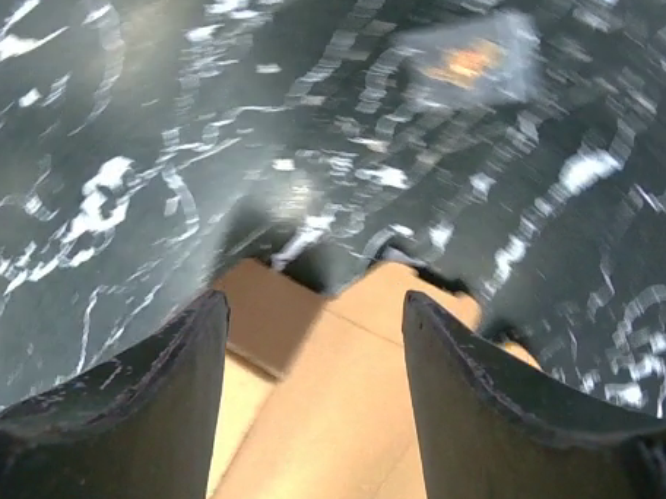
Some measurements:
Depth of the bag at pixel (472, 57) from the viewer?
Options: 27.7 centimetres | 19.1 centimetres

27.7 centimetres

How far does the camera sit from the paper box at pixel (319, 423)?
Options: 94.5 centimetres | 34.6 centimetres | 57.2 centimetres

34.6 centimetres

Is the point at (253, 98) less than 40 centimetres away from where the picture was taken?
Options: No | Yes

Yes

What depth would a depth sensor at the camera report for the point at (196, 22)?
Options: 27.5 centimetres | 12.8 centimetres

27.5 centimetres

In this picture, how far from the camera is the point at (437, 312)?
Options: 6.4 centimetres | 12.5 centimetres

12.5 centimetres

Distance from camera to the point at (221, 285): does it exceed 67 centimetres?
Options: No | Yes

No

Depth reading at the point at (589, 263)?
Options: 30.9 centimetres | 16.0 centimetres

30.9 centimetres

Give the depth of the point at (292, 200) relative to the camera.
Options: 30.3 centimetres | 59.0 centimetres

30.3 centimetres

